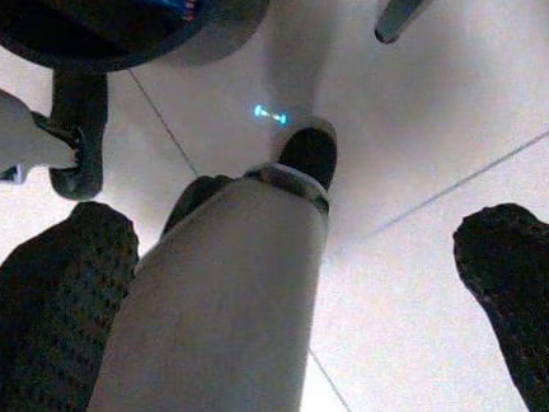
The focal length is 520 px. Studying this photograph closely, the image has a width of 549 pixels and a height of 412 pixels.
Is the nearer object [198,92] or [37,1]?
[37,1]

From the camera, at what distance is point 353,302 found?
60.1cm

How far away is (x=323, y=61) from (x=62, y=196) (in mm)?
350

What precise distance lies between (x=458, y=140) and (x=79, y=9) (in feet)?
1.317

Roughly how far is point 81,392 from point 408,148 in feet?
1.702

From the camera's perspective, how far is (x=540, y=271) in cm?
8.1

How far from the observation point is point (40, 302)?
0.070 m

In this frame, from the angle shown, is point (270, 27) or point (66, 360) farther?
point (270, 27)

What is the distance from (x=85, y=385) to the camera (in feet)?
0.255

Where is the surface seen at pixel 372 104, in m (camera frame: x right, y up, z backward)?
(0.107, 0.110, -0.552)

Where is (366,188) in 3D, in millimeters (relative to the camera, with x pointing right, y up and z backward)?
(103, 19, -572)

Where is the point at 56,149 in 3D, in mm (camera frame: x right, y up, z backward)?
(-239, 62, -549)

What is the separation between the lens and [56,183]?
60.9 centimetres

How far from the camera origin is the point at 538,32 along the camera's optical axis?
51.1 cm

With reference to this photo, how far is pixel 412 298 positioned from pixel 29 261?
21.93 inches

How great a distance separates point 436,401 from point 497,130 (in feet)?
1.055

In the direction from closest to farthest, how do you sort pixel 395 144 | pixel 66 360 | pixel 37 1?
pixel 66 360, pixel 37 1, pixel 395 144

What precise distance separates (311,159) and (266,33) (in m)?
0.148

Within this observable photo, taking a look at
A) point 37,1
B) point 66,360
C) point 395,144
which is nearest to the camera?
point 66,360

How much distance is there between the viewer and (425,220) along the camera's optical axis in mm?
571

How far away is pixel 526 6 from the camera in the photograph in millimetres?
507

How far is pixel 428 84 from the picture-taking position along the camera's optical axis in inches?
21.21
